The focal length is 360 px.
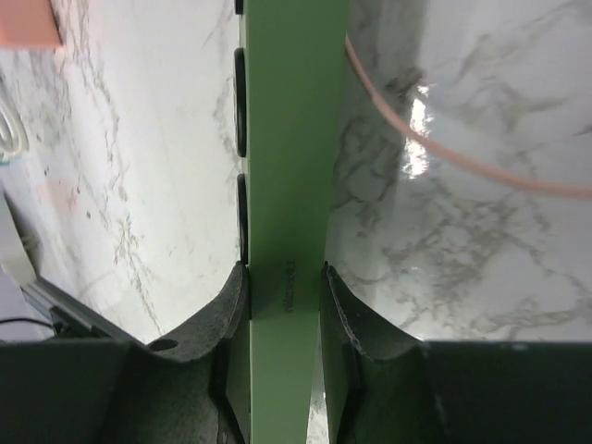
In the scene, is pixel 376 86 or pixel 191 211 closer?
pixel 376 86

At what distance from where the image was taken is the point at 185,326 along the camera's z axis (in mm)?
86

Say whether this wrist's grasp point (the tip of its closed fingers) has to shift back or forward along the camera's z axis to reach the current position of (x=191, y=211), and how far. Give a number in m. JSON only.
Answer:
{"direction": "forward", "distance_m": 0.089}

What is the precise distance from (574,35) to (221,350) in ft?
0.384

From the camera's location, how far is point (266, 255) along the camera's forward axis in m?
0.126

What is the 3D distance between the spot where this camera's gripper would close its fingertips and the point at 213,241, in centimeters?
9.8

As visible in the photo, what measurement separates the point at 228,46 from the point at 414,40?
9.1 centimetres

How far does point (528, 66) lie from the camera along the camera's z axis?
102 mm

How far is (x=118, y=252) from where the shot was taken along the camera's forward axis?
34.0 centimetres

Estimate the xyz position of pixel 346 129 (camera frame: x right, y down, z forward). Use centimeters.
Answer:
(2.1, -3.8, 14.6)

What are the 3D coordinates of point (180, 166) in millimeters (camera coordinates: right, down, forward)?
(-71, -36, 227)

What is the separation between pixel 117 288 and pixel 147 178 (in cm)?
17.0

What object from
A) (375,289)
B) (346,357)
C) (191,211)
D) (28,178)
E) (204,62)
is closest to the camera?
(346,357)

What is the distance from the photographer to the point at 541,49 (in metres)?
0.099

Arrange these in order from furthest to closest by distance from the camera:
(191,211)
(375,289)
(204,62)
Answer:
(191,211) → (204,62) → (375,289)

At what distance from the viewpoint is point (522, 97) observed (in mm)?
105

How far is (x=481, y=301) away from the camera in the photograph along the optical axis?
0.134m

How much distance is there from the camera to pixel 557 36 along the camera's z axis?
3.79 inches

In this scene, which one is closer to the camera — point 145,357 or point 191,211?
point 145,357

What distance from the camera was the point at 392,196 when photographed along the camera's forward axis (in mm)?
143

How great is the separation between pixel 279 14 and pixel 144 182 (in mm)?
201

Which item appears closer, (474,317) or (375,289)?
(474,317)

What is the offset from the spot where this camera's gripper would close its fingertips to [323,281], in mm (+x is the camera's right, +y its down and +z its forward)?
(12, 0, -22)

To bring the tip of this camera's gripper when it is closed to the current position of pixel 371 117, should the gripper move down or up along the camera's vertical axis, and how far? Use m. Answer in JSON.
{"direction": "up", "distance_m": 0.061}

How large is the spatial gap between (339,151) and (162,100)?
12.6 cm

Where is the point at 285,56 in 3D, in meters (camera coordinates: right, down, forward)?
(-0.002, -0.045, 0.099)

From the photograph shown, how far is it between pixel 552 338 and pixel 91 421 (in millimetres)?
141
